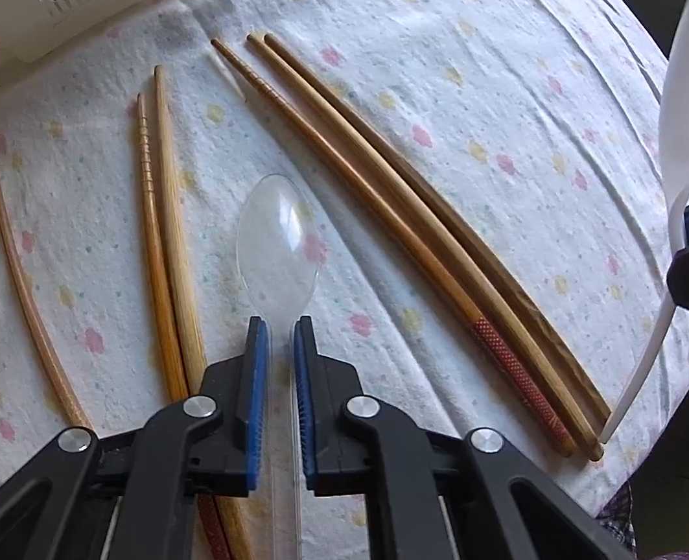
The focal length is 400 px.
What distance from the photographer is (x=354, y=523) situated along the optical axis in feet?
0.43

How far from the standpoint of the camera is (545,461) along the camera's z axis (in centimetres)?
14.4

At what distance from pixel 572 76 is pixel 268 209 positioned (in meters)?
0.17

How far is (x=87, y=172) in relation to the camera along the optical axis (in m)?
0.12

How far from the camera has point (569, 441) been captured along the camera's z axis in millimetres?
142

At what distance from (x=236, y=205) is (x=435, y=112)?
0.288 feet

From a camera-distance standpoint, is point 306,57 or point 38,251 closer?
point 38,251

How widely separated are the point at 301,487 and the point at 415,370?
58mm

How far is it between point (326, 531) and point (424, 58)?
19.3 cm

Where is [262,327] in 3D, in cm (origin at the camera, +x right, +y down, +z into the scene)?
(-2.5, 1.5, 12.1)

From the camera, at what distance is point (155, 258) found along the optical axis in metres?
0.13

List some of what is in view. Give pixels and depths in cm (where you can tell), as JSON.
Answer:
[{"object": "clear plastic spoon", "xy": [277, 242]}, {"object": "flowered tablecloth", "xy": [476, 100], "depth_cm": 15.3}]

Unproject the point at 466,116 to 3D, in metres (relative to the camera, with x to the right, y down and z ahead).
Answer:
(0.053, -0.065, 0.151)

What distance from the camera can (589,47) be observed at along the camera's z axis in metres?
0.17

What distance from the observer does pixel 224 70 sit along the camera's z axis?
13.6 cm

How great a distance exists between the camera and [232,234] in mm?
132
